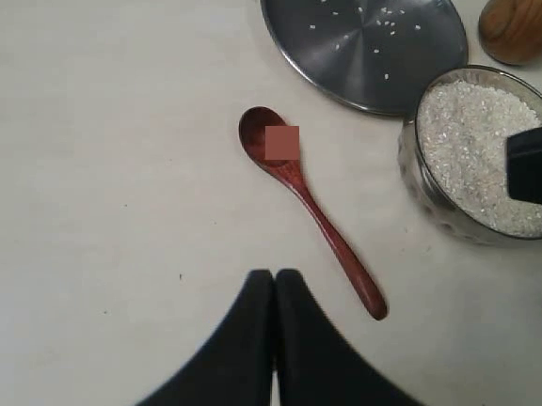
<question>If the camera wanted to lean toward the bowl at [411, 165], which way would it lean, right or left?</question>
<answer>right</answer>
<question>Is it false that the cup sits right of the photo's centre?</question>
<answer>no</answer>
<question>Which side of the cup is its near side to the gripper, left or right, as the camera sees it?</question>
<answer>left</answer>
